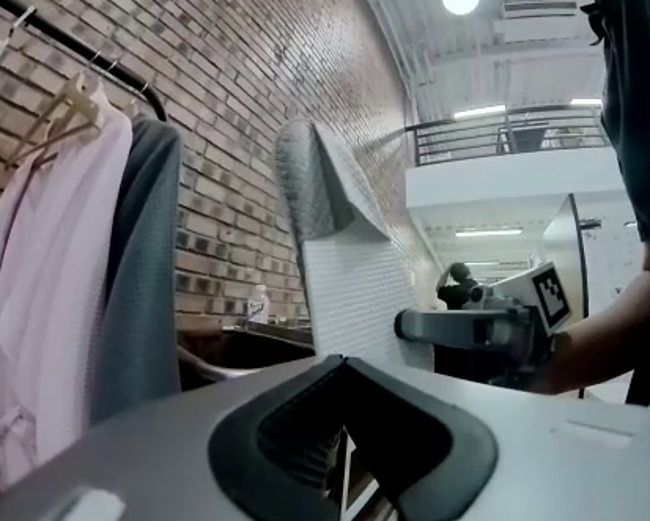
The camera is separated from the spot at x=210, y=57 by 65.4 cm.
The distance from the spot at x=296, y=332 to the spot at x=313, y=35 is 180.0 cm.
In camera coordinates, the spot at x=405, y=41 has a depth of 318.6 cm.
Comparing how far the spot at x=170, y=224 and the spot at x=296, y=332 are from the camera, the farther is the spot at x=296, y=332.
